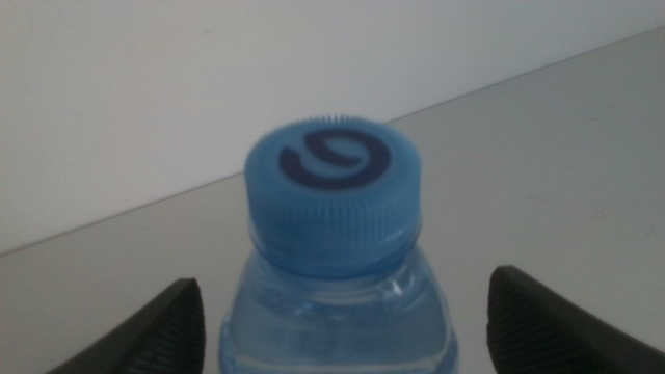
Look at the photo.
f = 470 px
does the blue cap @ (335, 197) fall within 30 cm of gripper tips
yes
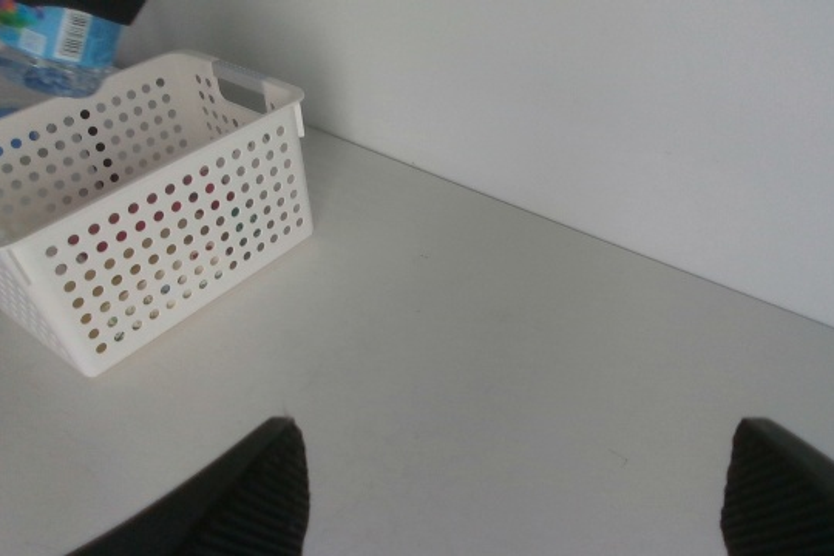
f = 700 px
does the bottle @ (50, 48) fall within 80 cm of gripper tips
yes
